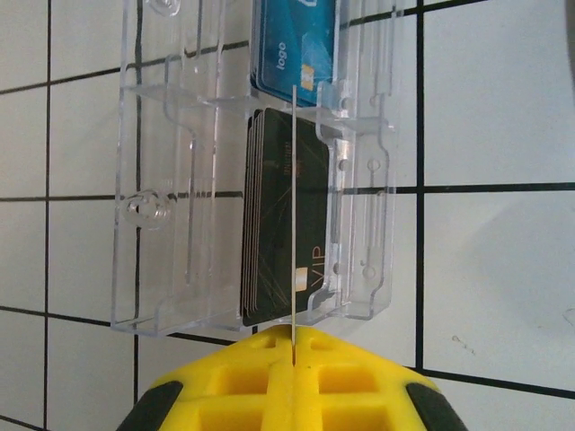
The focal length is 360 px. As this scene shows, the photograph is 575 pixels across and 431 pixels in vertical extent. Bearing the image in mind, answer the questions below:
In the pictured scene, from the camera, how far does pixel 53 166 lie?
301mm

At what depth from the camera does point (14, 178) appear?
0.319m

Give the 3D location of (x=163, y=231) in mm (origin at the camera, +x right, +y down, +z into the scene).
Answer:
(-89, 10, 256)

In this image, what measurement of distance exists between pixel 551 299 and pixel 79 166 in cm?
33.1

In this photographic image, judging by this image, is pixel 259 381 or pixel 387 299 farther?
pixel 387 299

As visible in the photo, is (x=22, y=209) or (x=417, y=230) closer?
(x=417, y=230)

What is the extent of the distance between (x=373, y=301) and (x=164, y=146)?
178mm

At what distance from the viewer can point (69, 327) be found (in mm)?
292

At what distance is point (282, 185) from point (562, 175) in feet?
0.446

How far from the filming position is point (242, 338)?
23.4cm

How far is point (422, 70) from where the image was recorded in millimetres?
193

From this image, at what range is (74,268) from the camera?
0.290 metres

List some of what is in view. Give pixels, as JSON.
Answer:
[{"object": "thin card", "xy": [294, 206]}]

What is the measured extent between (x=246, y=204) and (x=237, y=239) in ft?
0.293

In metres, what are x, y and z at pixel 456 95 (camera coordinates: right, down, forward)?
(0.091, -0.065, 0.187)

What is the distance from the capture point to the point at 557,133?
0.171 metres

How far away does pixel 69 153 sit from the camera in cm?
29.4

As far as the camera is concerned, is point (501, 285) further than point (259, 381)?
Yes
